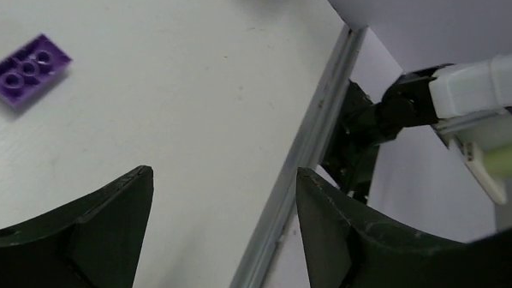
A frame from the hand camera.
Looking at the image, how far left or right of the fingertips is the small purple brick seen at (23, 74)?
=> Left 163 millimeters.
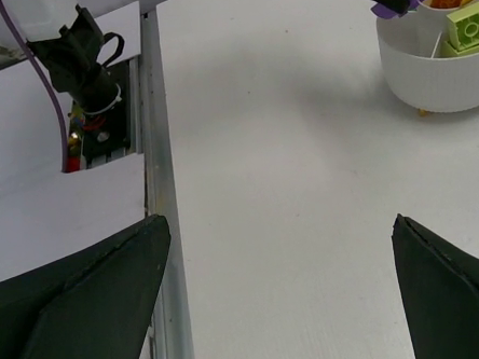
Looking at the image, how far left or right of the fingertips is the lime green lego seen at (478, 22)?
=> Right 173 millimeters.
